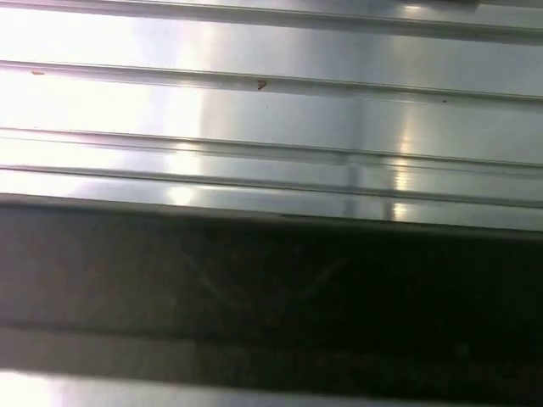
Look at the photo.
Where along the depth axis is the point at (440,30), counting from the camera?
Roughly 7.8 inches.
Quick one: depth of the point at (419,19)?
Approximately 7.9 inches.
Give the depth of the point at (157,179) relative to the camera.
It's roughly 8.4 inches from the lens.
distance from camera to the point at (491,80)?
Depth: 7.8 inches.
Depth estimate for the point at (416,98), please.
Roughly 7.9 inches from the viewpoint.
In the actual world, the point at (419,19) is how far from the point at (529,173)?
4.6 inches
does the point at (138,123) exceed 14 inches in distance from the camera
Write 1 for yes and 0 for no.
0
I want to know how far the point at (529,173) is from the camera.
It's 8.2 inches away.
